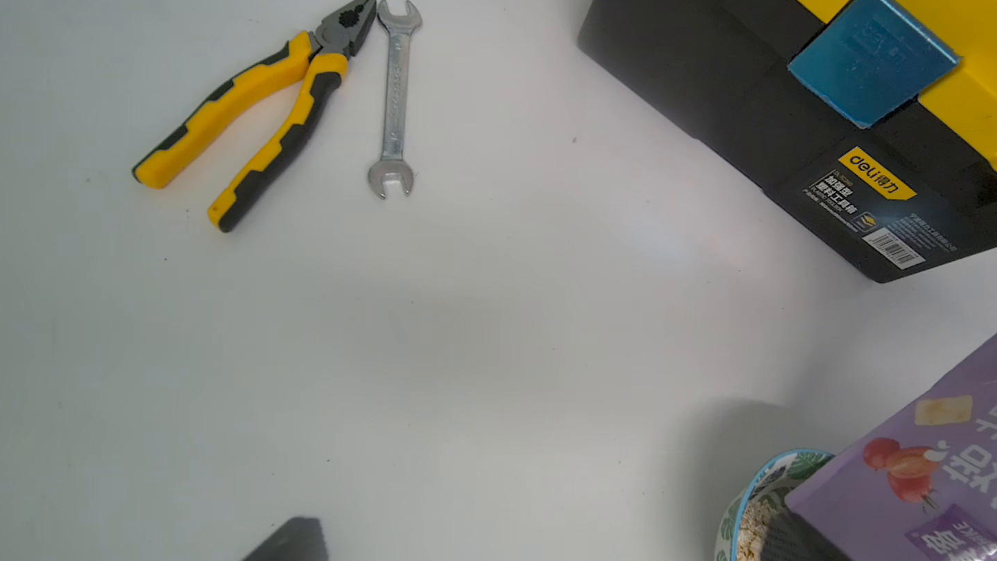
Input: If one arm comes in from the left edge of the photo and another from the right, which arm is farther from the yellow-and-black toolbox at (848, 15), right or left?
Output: left
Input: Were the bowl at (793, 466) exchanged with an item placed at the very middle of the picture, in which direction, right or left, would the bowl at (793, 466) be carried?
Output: left
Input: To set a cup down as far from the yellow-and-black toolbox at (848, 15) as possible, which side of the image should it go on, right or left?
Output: left
